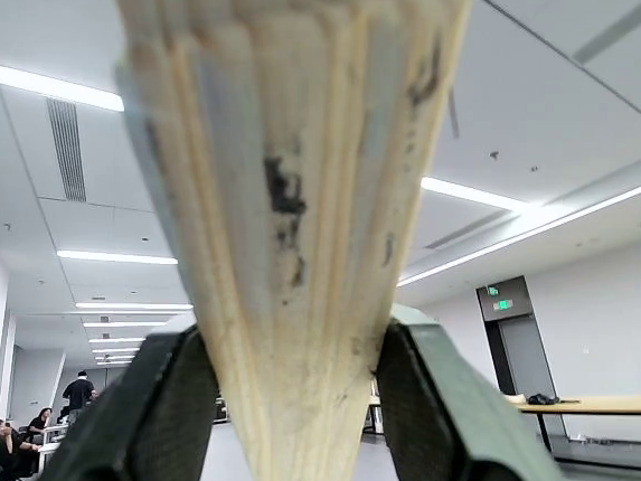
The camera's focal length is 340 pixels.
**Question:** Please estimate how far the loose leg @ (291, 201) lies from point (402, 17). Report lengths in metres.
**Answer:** 0.03 m

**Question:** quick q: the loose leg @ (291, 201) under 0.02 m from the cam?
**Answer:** no

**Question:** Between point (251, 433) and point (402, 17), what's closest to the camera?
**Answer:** point (402, 17)

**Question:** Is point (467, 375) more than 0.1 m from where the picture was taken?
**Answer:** no

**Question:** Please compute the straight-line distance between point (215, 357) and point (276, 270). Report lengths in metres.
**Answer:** 0.03 m

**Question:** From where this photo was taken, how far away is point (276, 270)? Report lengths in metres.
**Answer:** 0.06 m

